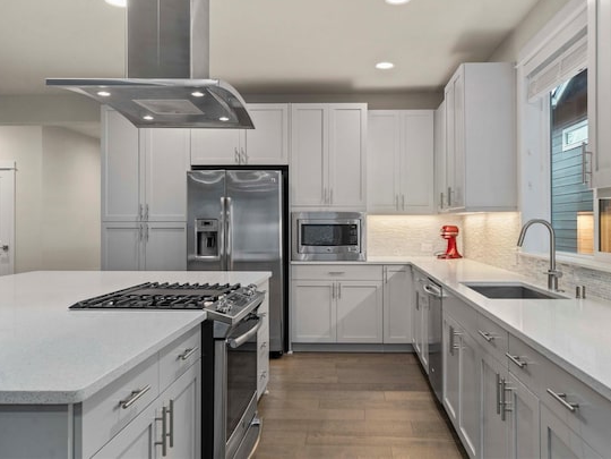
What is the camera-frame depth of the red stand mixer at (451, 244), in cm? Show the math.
Edges: (449, 225), (449, 259)
Real size across the line of sight ≈ 35.0 cm
Apparent size = 259 − 225 = 34 px
Focal length ≈ 440 px
Distance = focal length × real size ÷ apparent size = 440 × 35.0 ÷ 34 = 452.9 cm
